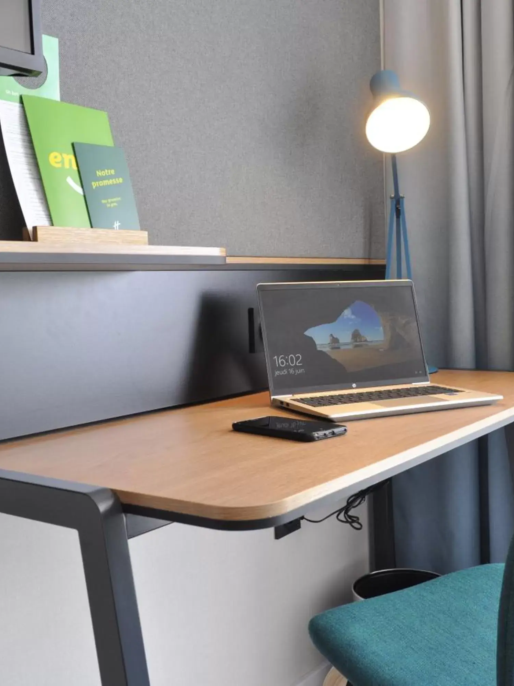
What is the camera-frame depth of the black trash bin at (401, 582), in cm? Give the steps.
Opposite edges: (353, 596), (440, 574)
Real size across the line of sight ≈ 22.6 cm
Size in the image = √((440 - 353)² + (596 - 574)²) = 90 px
Focal length ≈ 740 px
Distance = focal length × real size / size in the image = 740 × 22.6 / 90 = 185.8 cm
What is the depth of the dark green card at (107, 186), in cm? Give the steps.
Opposite edges: (97, 144), (115, 229)
Real size across the line of sight ≈ 14.0 cm
Size in the image = √((115 - 97)² + (229 - 144)²) = 87 px
Distance = focal length × real size / size in the image = 740 × 14.0 / 87 = 119.1 cm
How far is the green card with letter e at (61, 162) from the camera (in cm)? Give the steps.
Opposite edges: (56, 100), (87, 228)
Real size across the line of sight ≈ 20.0 cm
Size in the image = √((87 - 56)² + (228 - 100)²) = 132 px
Distance = focal length × real size / size in the image = 740 × 20.0 / 132 = 112.1 cm
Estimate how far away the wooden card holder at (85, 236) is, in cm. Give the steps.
Opposite edges: (24, 234), (148, 239)
Real size across the line of sight ≈ 17.8 cm
Size in the image = √((148 - 24)² + (239 - 234)²) = 124 px
Distance = focal length × real size / size in the image = 740 × 17.8 / 124 = 106.2 cm
